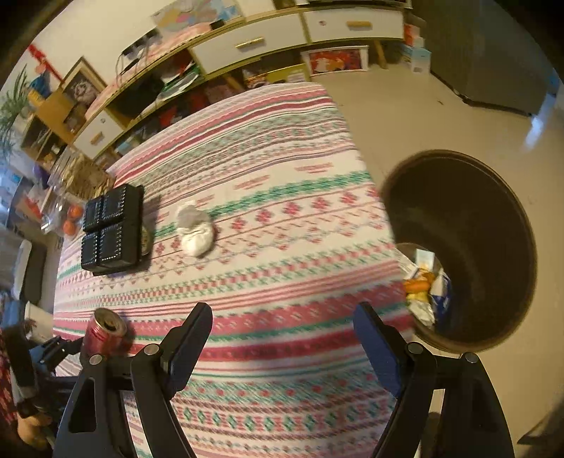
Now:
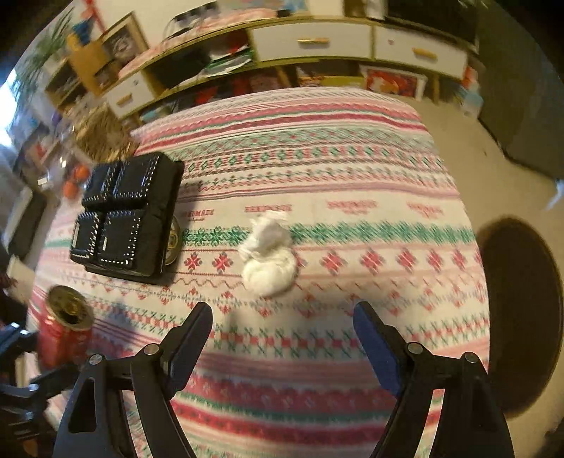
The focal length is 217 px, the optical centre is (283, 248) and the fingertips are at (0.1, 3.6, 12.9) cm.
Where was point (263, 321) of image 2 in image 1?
[200, 273]
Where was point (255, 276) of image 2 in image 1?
[188, 244]
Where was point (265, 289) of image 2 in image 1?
[194, 251]
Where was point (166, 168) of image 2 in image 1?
[131, 193]
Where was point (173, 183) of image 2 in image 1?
[138, 202]
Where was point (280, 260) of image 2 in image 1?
[200, 230]
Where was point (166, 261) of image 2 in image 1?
[143, 252]
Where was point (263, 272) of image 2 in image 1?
[191, 240]
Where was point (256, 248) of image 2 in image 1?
[183, 226]
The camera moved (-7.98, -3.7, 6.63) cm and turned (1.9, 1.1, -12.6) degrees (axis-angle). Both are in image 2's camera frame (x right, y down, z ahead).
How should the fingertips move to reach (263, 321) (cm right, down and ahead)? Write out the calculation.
In image 1: (200, 273)
Lens distortion: too large to triangulate
Depth by eye ~ 14.2 cm
Right of the camera ~ -1.4 cm
Down from the camera ~ 5.0 cm
Offset = (right, down, depth) - fingertips = (-1.4, 5.0, 14.2) - (0.1, 3.6, 12.9) = (-1.5, 1.4, 1.3) cm
Would the fingertips close on that exact spot? maybe
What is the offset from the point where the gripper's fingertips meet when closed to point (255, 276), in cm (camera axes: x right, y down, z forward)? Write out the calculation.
In image 1: (188, 244)
Lens distortion: too large to triangulate
Depth by eye ~ 13.6 cm
Right of the camera = (x - centre x) * depth / focal length = (255 - 283) * 13.6 / 217 = -1.8 cm
Down from the camera = (y - centre y) * depth / focal length = (276 - 248) * 13.6 / 217 = 1.8 cm
Offset = (right, down, depth) - fingertips = (-1.8, 1.8, 13.6) - (0.1, 3.6, 12.9) = (-1.9, -1.8, 0.7) cm
Would the fingertips close on that exact spot? maybe
